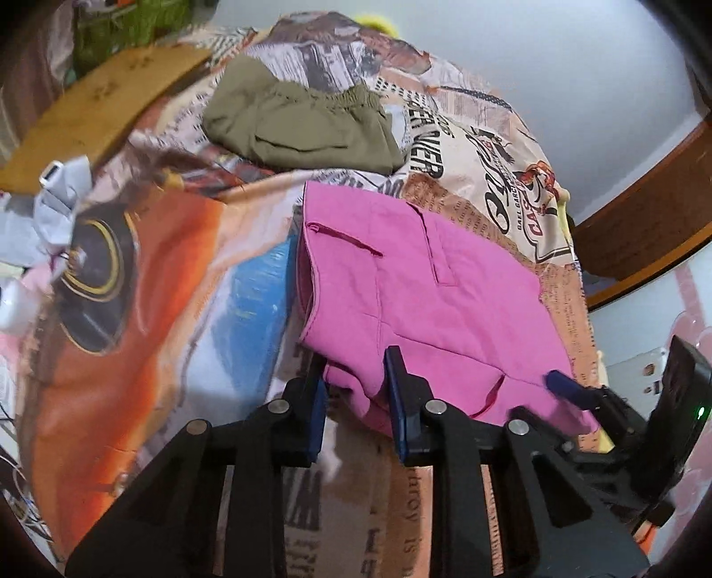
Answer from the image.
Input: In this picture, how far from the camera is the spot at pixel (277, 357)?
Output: 13.9 cm
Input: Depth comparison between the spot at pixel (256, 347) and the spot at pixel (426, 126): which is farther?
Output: the spot at pixel (426, 126)
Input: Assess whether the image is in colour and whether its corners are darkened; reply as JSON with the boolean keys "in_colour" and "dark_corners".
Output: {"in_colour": true, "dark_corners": true}
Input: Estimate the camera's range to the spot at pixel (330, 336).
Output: 11.0 cm
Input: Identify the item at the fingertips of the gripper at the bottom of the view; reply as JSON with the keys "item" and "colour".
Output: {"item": "garment", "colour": "pink"}
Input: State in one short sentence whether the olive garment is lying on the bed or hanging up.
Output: The olive garment is lying on the bed.
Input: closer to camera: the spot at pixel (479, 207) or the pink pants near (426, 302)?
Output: the pink pants near (426, 302)
